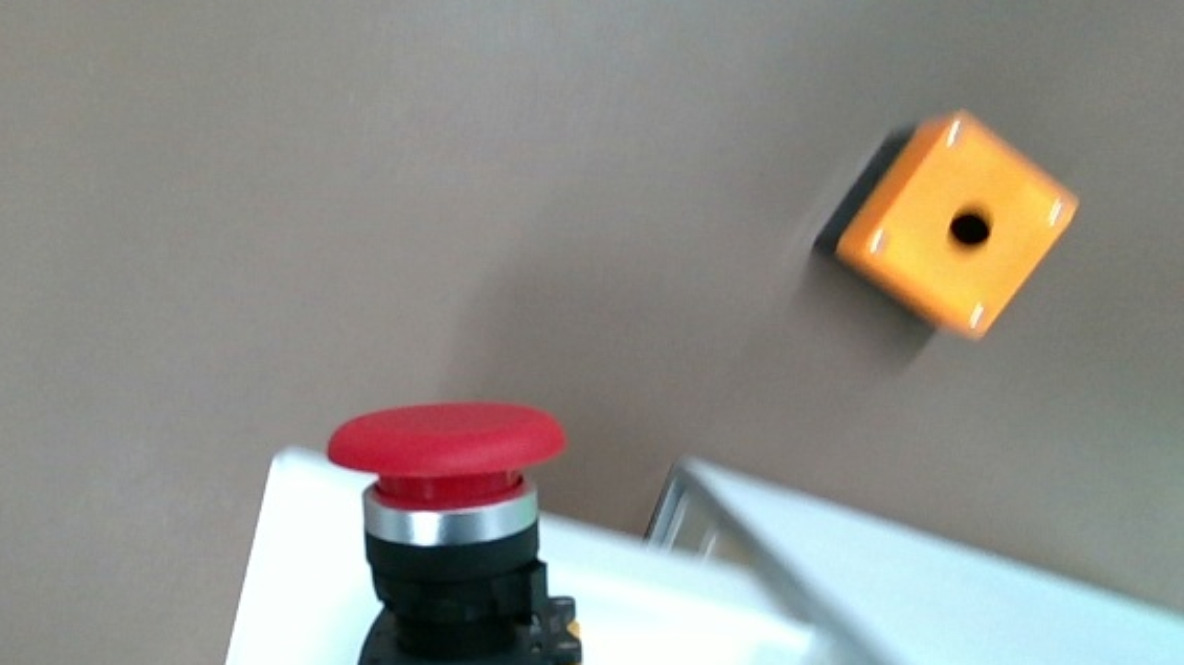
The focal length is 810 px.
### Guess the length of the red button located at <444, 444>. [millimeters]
I'd say 37 mm.

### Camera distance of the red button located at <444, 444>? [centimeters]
12.8 cm, roughly.

